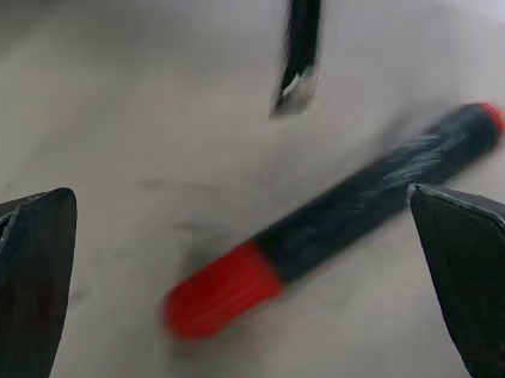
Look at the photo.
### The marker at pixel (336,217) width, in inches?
0.6 in.

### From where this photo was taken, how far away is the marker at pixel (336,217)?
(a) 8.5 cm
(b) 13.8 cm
(b)

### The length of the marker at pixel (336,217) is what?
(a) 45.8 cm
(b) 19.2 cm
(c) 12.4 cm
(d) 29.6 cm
(c)

